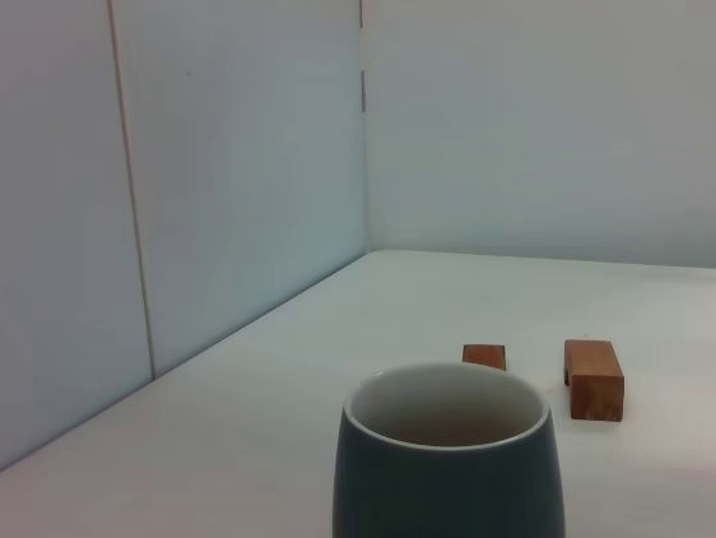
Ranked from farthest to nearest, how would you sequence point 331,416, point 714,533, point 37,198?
point 331,416 > point 37,198 > point 714,533

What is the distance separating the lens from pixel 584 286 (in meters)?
0.73

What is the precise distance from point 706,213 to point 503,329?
0.29 m

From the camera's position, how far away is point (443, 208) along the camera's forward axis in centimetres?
86.2

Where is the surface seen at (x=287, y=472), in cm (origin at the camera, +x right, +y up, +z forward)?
(-3.9, -11.2, 42.4)

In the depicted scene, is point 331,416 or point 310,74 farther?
point 310,74

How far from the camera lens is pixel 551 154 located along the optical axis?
0.81 m

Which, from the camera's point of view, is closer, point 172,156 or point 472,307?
point 172,156

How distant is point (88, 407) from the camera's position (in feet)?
1.63

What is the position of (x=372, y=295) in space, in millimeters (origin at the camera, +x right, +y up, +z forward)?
(14, -25, 733)

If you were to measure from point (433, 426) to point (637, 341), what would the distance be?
32.0 centimetres

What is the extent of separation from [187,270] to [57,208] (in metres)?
0.14

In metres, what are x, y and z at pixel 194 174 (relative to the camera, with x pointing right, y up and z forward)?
(-0.121, 0.070, 0.574)

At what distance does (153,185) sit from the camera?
53.4cm

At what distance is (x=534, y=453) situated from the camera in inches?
10.31

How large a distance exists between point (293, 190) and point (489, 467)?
19.51 inches

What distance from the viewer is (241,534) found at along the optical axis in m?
0.37

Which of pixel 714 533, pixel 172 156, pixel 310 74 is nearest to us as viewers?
pixel 714 533

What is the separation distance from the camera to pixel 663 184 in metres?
0.78

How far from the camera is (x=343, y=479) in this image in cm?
28.5

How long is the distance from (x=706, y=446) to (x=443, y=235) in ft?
1.55

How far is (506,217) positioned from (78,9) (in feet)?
1.67

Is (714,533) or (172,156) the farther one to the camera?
(172,156)
